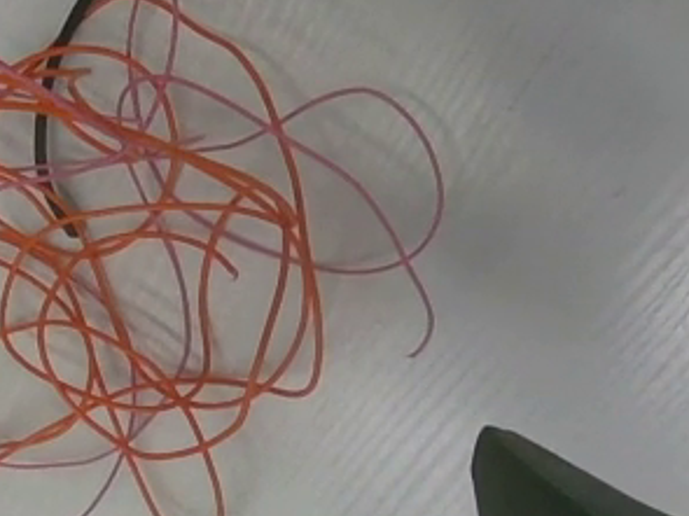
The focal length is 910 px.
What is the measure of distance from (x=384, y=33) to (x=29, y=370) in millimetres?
143

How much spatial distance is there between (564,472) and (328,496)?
5.64 inches

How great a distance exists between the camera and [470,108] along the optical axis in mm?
236

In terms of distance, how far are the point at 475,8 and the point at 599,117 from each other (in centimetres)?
4.0

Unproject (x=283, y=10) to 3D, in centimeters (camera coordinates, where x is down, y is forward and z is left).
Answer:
(-6.3, 24.2, 1.6)

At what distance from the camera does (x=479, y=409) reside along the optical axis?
9.66 inches

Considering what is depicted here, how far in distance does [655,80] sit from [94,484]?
191 millimetres

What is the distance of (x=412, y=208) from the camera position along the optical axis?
0.242m

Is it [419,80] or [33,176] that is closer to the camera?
[419,80]

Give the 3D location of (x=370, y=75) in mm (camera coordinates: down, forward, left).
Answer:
(-46, 240, -6)

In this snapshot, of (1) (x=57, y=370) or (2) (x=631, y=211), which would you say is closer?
(2) (x=631, y=211)

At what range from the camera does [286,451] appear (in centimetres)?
25.8

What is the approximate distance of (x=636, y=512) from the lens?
10.8 centimetres

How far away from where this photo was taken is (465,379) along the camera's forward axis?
0.245 metres

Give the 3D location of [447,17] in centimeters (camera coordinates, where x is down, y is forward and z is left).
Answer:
(-5.8, 23.4, -2.4)

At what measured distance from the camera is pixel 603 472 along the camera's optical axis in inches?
9.49

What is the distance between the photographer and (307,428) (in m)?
0.256

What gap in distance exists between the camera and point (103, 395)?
264 mm

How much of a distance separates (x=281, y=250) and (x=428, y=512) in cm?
8.3
